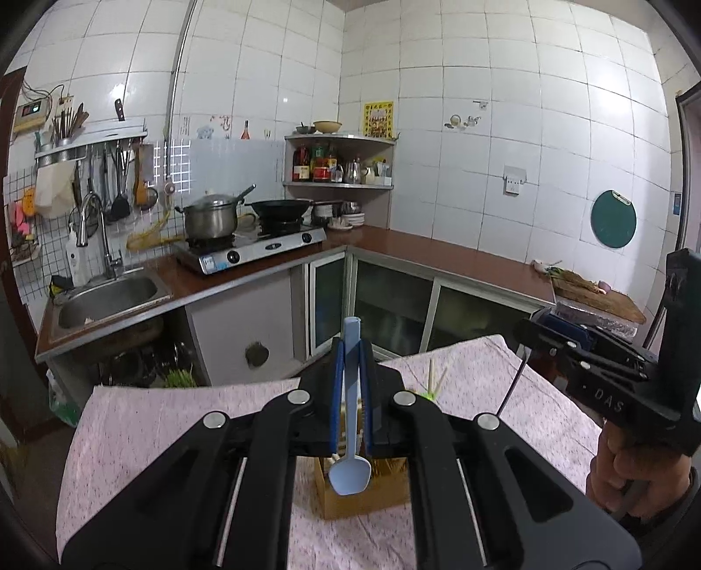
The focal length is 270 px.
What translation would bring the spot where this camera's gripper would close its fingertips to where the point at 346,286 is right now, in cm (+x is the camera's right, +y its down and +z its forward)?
(-1.9, 0.0, 144.0)

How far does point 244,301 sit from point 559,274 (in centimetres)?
161.7

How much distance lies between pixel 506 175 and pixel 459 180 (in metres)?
0.315

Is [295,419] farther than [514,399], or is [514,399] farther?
[514,399]

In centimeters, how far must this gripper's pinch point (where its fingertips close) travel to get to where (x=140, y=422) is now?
49.1

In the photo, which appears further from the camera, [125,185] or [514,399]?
[125,185]

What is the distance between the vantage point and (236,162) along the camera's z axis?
139.1cm

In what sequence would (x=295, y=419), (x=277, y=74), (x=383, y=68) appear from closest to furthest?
(x=295, y=419) < (x=277, y=74) < (x=383, y=68)

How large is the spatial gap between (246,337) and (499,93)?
199.5 cm

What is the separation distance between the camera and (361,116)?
1803 millimetres

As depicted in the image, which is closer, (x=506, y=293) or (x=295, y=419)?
(x=295, y=419)

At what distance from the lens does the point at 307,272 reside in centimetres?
129.6

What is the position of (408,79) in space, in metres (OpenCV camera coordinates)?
(0.410, -1.421, 1.494)

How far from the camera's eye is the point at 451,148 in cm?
151.2

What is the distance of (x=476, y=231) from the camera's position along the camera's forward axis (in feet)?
5.202

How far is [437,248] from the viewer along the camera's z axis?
154.7 cm

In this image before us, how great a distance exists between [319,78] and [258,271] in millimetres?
1612

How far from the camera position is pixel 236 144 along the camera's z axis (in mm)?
1343

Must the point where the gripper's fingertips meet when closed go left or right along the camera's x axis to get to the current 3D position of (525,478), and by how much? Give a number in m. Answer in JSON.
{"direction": "right", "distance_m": 0.044}

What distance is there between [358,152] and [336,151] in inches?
6.43

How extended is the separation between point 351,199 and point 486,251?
1.093m

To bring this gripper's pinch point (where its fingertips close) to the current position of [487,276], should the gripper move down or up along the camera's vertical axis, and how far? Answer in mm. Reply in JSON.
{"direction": "up", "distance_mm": 51}

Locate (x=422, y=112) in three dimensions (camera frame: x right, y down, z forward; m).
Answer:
(0.490, -1.133, 1.534)

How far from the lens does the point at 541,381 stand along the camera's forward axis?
508mm

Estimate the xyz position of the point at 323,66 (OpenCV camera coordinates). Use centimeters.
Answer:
(-20.4, -166.4, 161.6)

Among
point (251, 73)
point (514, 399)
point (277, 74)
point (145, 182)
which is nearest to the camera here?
point (514, 399)

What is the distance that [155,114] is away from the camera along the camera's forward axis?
881 millimetres
